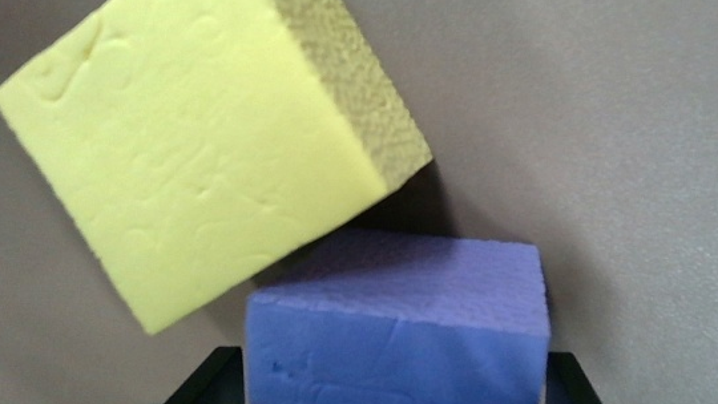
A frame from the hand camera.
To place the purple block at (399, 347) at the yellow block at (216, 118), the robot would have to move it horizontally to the left in the image.
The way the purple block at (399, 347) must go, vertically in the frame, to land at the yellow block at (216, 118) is up.
